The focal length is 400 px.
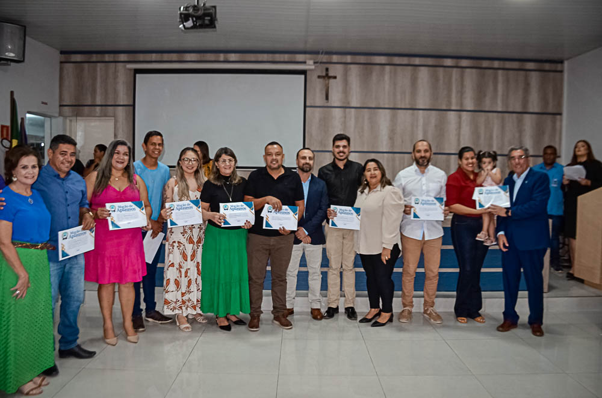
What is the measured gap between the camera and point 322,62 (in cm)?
716

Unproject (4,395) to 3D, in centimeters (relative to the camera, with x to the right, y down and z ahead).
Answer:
(-168, 111, 228)

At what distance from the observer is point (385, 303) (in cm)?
350

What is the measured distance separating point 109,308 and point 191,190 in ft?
3.51

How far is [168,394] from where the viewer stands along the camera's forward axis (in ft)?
7.56

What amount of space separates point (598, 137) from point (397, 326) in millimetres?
5474

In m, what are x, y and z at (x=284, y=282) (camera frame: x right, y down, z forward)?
(-0.14, 0.71, 3.41)

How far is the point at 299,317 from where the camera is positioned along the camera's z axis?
3674mm

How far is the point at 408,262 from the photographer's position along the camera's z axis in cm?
359

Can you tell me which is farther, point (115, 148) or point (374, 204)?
point (374, 204)

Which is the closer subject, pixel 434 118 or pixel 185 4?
pixel 185 4

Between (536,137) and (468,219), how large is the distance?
505 centimetres

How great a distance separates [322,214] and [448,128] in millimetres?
4805

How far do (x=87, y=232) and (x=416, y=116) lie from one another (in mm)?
6022

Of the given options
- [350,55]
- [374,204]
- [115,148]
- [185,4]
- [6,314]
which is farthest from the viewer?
[350,55]

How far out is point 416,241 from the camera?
3537mm

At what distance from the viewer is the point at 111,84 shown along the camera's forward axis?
7176mm

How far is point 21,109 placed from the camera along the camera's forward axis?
20.7 ft

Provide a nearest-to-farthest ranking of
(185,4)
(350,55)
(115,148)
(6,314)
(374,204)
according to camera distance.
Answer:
(6,314)
(115,148)
(374,204)
(185,4)
(350,55)

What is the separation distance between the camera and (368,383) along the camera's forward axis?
96.9 inches

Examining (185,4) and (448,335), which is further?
(185,4)

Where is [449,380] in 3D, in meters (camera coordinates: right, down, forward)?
(0.93, 1.14, 2.53)

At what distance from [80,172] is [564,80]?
8283 mm
